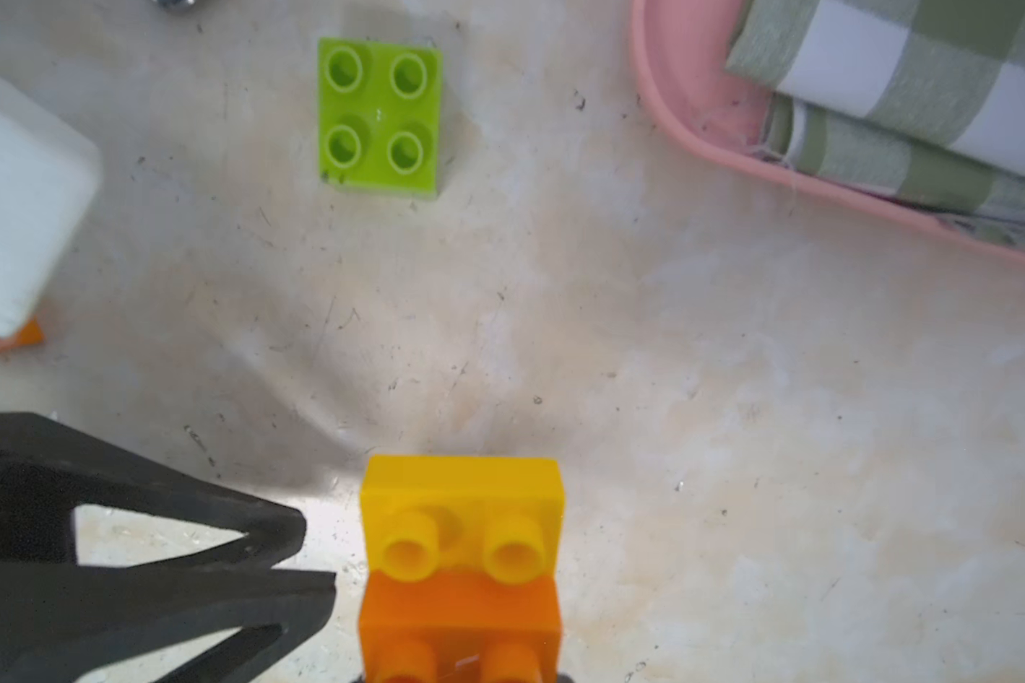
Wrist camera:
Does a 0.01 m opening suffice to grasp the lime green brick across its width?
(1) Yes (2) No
(2) No
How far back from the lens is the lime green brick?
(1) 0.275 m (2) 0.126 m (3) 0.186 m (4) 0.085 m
(2) 0.126 m
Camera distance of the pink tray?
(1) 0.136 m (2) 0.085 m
(1) 0.136 m
